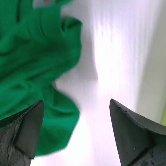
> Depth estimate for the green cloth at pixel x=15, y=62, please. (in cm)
15.7 cm
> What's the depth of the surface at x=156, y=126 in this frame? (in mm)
79 mm
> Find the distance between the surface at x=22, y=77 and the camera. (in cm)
16.2 cm
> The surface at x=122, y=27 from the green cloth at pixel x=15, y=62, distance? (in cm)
13.1 cm
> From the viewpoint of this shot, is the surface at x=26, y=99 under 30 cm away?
Yes
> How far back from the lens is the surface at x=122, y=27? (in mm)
155 mm
